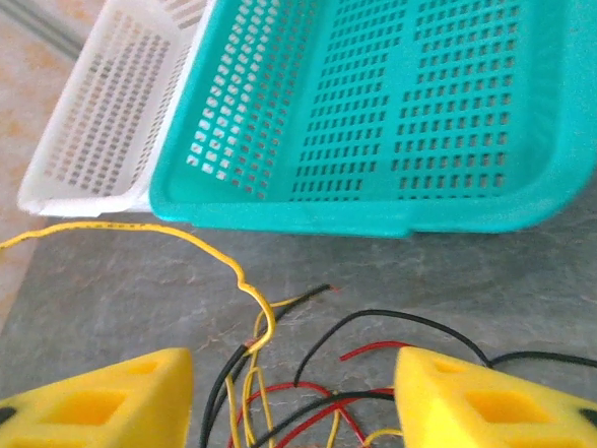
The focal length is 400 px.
**Question:** Which is at a greater distance from the camera, point (485, 235) or point (390, 139)?
**Answer:** point (390, 139)

**Question:** Point (596, 317) or point (409, 11), which one's closer?
**Answer:** point (596, 317)

**Question:** So how far away from us is point (100, 16) in this picture (centimetres)?
**Answer:** 51.2

**Question:** What's the distance from my viewpoint to point (82, 138) (centimetres)?
**Answer:** 48.6

